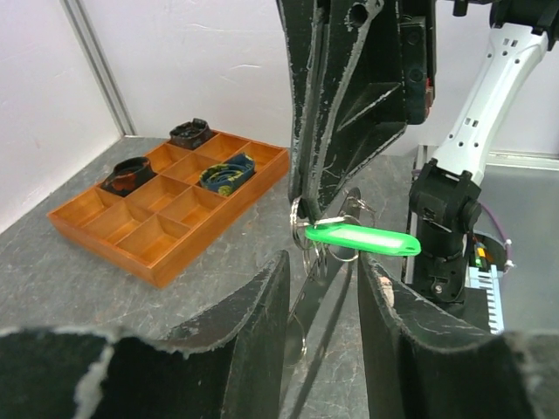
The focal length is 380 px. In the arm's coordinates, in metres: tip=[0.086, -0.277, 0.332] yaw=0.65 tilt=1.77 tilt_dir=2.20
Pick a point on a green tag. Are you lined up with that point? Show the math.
Green tag: pixel (358, 238)
Spot straight below the gripper: below the picture
Error right in the picture ≈ 0.015 m
Error up in the picture ≈ -0.001 m
Picture right, in the arm's axes = (cos(yaw), sin(yaw)) = (cos(0.65), sin(0.65)) = (0.796, 0.605)
Picture up, in the arm's axes = (-sin(yaw), cos(yaw)) = (-0.605, 0.796)
Move = error right * picture right + error up * picture up = 0.015 * (0.796, 0.605) + (-0.001) * (-0.605, 0.796) = (0.013, 0.008) m
Goal = tip + move = (0.086, -0.277) + (0.013, 0.008) = (0.099, -0.269) m
Distance to move = sqrt(0.013^2 + 0.008^2) = 0.015 m
Lined up (within 0.02 m)? 0.015 < 0.02, so yes
